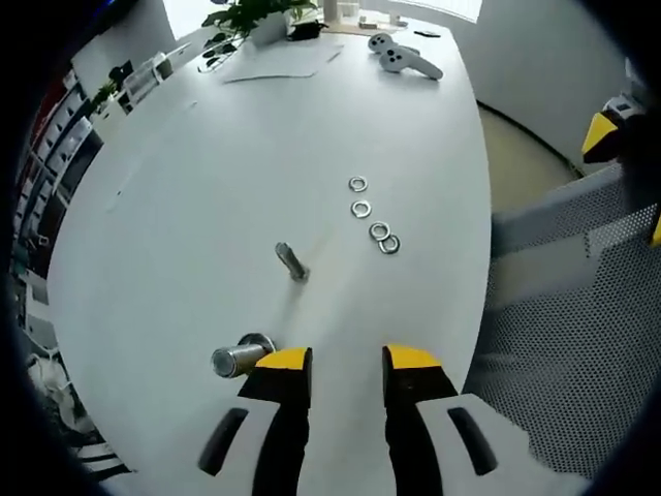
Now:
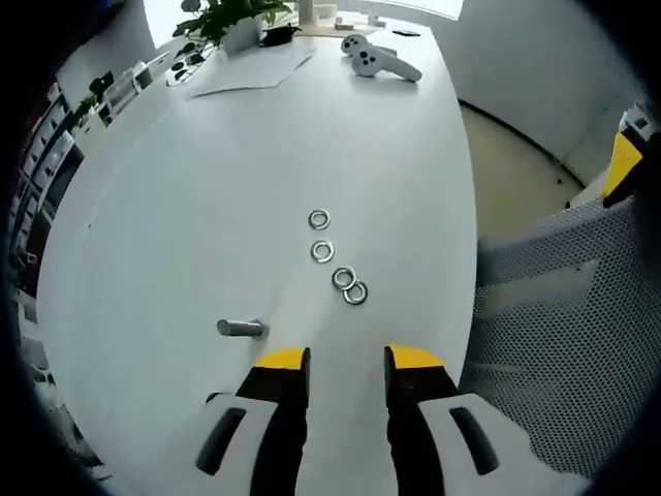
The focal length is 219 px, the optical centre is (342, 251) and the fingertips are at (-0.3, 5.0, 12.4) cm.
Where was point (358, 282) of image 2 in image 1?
[392, 235]
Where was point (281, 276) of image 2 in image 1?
[323, 228]
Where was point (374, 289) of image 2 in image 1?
[405, 243]
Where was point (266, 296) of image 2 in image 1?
[307, 247]
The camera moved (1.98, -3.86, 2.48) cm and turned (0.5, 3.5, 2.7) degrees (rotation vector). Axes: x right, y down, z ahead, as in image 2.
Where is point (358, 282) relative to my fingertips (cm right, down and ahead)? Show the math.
Same point in image 1: (392, 235)
Lens distortion: small
Without the rotation = (392, 235) rotated by (-0.5, -3.5, -2.7) degrees = (377, 235)
Shift in y = 235 - 282 = -47 px
Pixels from centre = 235 - 251 = -16 px
Depth = (focal length * move down - pixels from centre * move ahead) / shift = (219 * (-3.86) - (-16) * 2.48) / (-47) = (-845.34 - (-39.68)) / (-47) = -805.66 / (-47) = 17.1 cm
Right of the camera = (x - centre x) * depth / focal length = (358 - 342) * 17.1 / 219 = 1.2 cm
Down from the camera = (y - centre y) * depth / focal length = (282 - 251) * 17.1 / 219 = 2.4 cm
Offset = (right, down, depth) - fingertips = (1.2, 2.4, 17.1) - (-0.3, 5.0, 12.4) = (1.5, -2.6, 4.7) cm
If I closed now, would that point be between the fingertips? no
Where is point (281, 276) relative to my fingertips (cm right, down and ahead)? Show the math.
Same point in image 1: (323, 228)
Lens distortion: small
Without the rotation = (323, 228) rotated by (-0.5, -3.5, -2.7) degrees = (308, 231)
Shift in y = 231 - 276 = -45 px
Pixels from centre = 231 - 251 = -20 px
Depth = (focal length * move down - pixels from centre * move ahead) / shift = (219 * (-3.86) - (-20) * 2.48) / (-45) = (-845.34 - (-49.6)) / (-45) = -795.74 / (-45) = 17.7 cm
Right of the camera ≈ -5.1 cm
Down from the camera ≈ 2.1 cm
Offset = (right, down, depth) - fingertips = (-5.1, 2.1, 17.7) - (-0.3, 5.0, 12.4) = (-4.8, -2.9, 5.3) cm
If I closed now, would that point be between the fingertips? no
